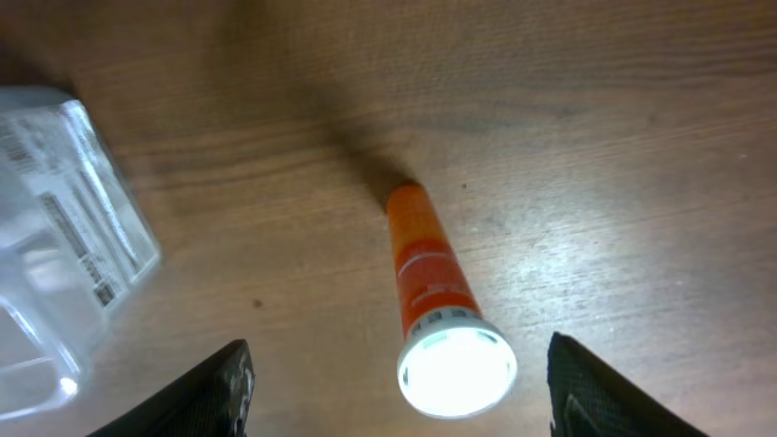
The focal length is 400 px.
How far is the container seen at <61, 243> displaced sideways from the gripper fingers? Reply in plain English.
Compared with the fingertips, the container seen at <61, 243> sits off to the side by 13.7 centimetres to the left.
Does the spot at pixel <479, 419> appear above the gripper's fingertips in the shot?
No.
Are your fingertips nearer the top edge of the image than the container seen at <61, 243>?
No.
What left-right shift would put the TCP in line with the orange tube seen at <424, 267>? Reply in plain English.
The sideways correction needed to align the end effector with the orange tube seen at <424, 267> is 1.4 centimetres to the right.
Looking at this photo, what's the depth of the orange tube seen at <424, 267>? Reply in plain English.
The orange tube seen at <424, 267> lies at roughly 14.6 centimetres from the camera.
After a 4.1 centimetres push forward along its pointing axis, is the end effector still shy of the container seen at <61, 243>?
Yes
